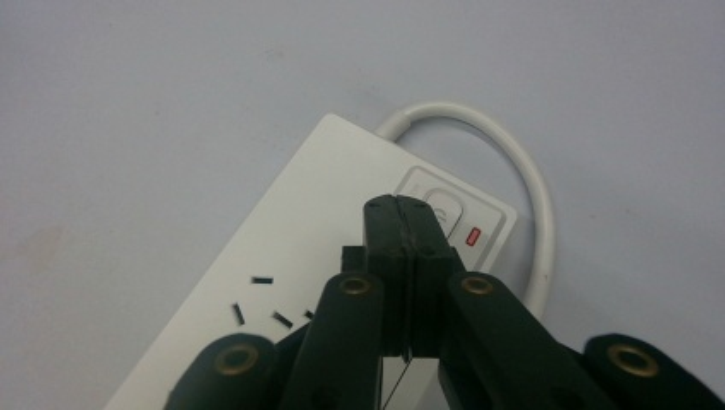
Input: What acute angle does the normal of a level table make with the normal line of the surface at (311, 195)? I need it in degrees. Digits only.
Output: 2
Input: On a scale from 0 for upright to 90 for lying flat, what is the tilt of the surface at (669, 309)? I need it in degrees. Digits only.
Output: 90
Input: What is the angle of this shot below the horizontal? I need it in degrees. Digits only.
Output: 70
